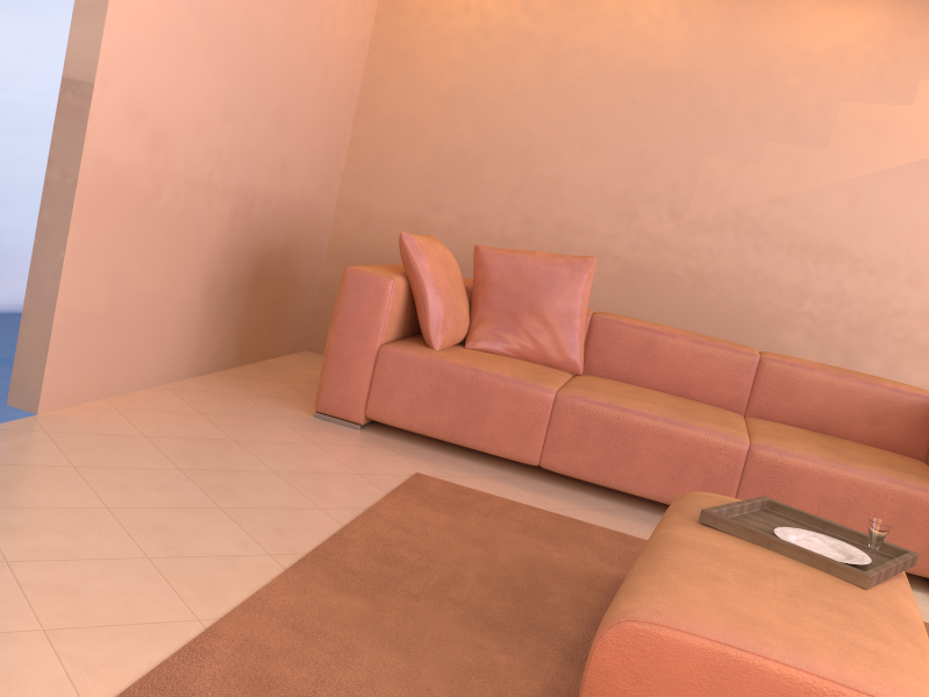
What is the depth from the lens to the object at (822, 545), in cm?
264.3
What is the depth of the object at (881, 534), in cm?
272.7
